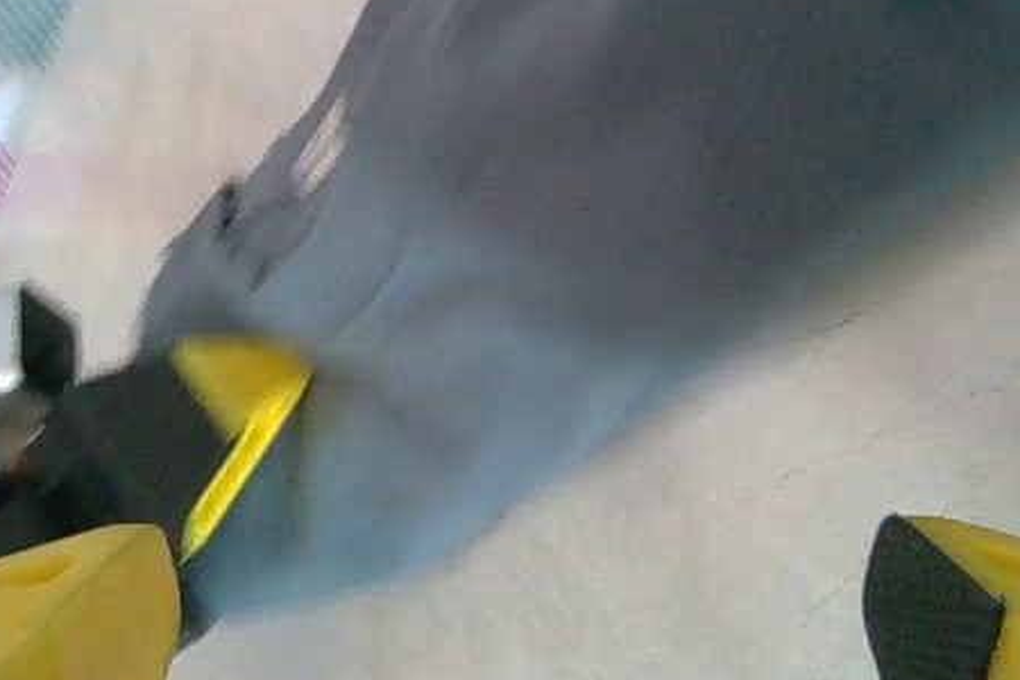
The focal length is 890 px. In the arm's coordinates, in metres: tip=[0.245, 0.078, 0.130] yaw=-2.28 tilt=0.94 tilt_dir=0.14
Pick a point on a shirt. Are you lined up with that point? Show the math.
Shirt: at (699, 51)
Where the gripper would land if lowered straight down: (956, 449)
Error right in the image: about -0.041 m
Error up in the image: about 0.086 m
Image right, in the arm's axes = (cos(yaw), sin(yaw)) = (cos(-2.28), sin(-2.28)) = (-0.651, -0.759)
Image up, in the arm's axes = (-sin(yaw), cos(yaw)) = (0.759, -0.651)
Move = error right * image right + error up * image up = -0.041 * (-0.651, -0.759) + 0.086 * (0.759, -0.651) = (0.092, -0.025) m
Target = tip + move = (0.245, 0.078) + (0.092, -0.025) = (0.337, 0.053) m
Length of the move = sqrt(0.092^2 + (-0.025)^2) = 0.095 m
Lined up (within 0.02 m)? 0.095 >= 0.02, so no
